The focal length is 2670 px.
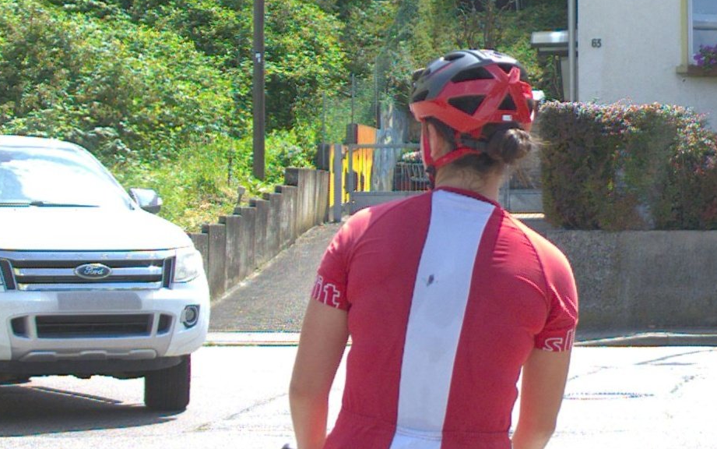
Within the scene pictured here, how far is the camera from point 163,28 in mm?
44538

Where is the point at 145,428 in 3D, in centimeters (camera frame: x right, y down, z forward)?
(-125, 119, 1585)

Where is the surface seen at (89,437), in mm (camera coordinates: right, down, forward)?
(-1548, 1219, 15479)

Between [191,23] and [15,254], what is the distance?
31242 millimetres

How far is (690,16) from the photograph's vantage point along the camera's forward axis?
114ft

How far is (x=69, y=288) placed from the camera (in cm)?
1625

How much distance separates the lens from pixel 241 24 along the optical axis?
47648 mm

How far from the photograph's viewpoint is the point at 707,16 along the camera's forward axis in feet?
114

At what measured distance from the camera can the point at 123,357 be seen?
1648 cm

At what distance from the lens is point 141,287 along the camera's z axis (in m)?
16.4

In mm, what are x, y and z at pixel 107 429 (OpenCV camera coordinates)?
(-1489, 1201, 15922)

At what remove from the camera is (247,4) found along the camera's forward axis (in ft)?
158

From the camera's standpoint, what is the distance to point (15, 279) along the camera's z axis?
650 inches
